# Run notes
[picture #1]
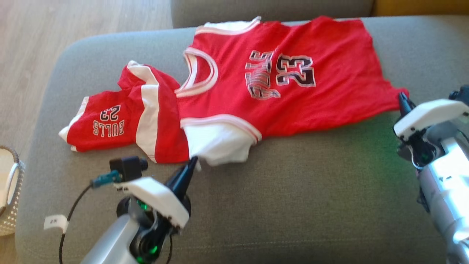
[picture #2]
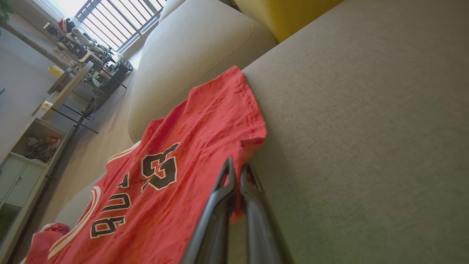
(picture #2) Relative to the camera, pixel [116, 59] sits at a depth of 257.0 cm.
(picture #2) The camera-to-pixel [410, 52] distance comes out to 17.0 cm.
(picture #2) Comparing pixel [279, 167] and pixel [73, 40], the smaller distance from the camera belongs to pixel [279, 167].
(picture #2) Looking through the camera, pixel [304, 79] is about 22.2 cm away.
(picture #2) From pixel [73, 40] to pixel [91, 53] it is 22.3 cm.
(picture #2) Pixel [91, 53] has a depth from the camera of 224.9 cm.
